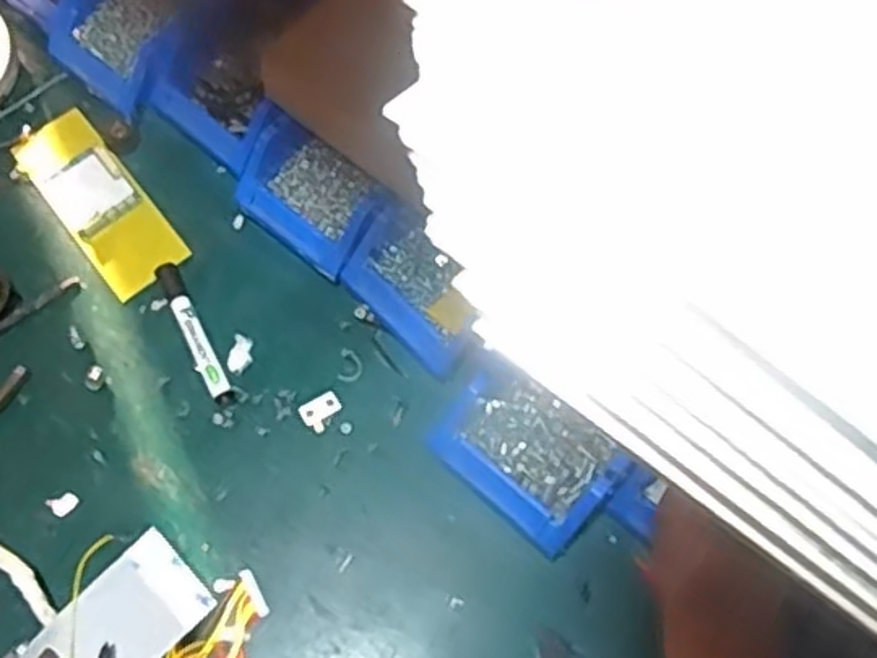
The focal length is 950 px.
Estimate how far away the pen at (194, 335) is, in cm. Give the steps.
Edge pixels: (161, 264), (227, 405)
Physical size across the line of sight ~ 12.5 cm
Apparent size = sqrt((227 - 161)**2 + (405 - 264)**2) = 156 px
Depth = focal length * physical size / apparent size = 950 * 12.5 / 156 = 76.1 cm
